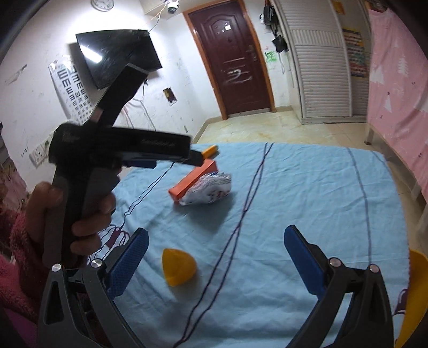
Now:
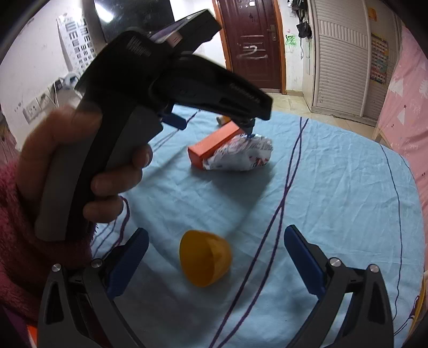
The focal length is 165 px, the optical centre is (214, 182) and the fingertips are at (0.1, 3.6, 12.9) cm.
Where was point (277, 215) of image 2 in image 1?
[234, 234]
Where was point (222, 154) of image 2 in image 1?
[189, 193]
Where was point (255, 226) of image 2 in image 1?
[217, 244]
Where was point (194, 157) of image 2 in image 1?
[173, 196]
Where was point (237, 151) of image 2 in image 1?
[197, 190]
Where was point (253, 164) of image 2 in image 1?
[216, 196]
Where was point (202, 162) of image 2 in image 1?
[178, 200]
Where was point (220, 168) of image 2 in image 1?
[191, 203]
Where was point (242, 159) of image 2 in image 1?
[203, 195]
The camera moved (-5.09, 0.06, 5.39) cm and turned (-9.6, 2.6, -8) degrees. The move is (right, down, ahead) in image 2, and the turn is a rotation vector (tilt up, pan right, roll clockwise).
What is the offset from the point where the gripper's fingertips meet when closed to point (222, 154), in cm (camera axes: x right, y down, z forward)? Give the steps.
Same point in image 1: (189, 193)
Lens distortion: small
With the camera's turn undone = (189, 193) rotated by (9.6, -2.6, 8) degrees = (182, 161)
Shift in x = 182 − 222 = -40 px
Pixels from centre = 182 − 214 = -32 px
Depth = (focal length × move right − pixels from centre × move ahead) ÷ shift = (165 × (-5.09) − (-32) × 5.39) ÷ (-40) = (-839.85 − (-172.48)) ÷ (-40) = -667.37 ÷ (-40) = 16.7 cm
Right of the camera ≈ 0.8 cm
Down from the camera ≈ -3.0 cm
Offset = (right, down, depth) − fingertips = (0.8, -3.0, 16.7) − (0.1, 3.6, 12.9) = (0.7, -6.6, 3.8) cm
Between the fingers? no
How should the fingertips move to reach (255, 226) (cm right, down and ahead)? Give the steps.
Same point in image 1: (217, 244)
Lens distortion: small
With the camera's turn undone = (217, 244) rotated by (9.6, -2.6, 8) degrees = (203, 214)
Shift in x = 203 − 255 = -52 px
Pixels from centre = 203 − 214 = -11 px
Depth = (focal length × move right − pixels from centre × move ahead) ÷ shift = (165 × (-5.09) − (-11) × 5.39) ÷ (-52) = (-839.85 − (-59.29)) ÷ (-52) = -780.56 ÷ (-52) = 15.0 cm
Right of the camera ≈ 3.9 cm
Down from the camera ≈ 4.1 cm
Offset = (right, down, depth) − fingertips = (3.9, 4.1, 15.0) − (0.1, 3.6, 12.9) = (3.8, 0.5, 2.1) cm
Between the fingers? no
